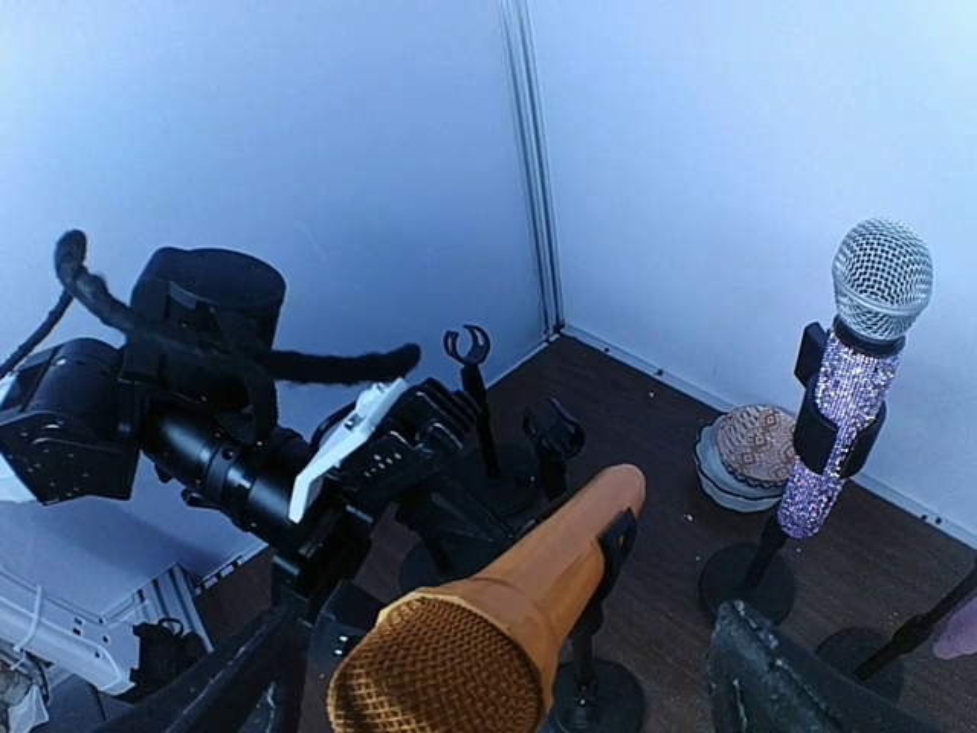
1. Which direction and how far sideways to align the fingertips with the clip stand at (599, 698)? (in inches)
3.7 in right to line up with the clip stand at (599, 698).
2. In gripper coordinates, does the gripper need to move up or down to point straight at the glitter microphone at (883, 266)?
In gripper coordinates, the vertical direction toward the glitter microphone at (883, 266) is up.
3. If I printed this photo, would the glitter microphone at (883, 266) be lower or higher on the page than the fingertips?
The glitter microphone at (883, 266) is higher in the photo.
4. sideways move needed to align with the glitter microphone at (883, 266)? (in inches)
My estimate is 6.3 in right.
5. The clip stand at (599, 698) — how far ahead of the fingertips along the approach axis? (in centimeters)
Around 18.5 cm forward.
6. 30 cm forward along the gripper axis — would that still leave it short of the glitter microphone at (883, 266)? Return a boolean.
false
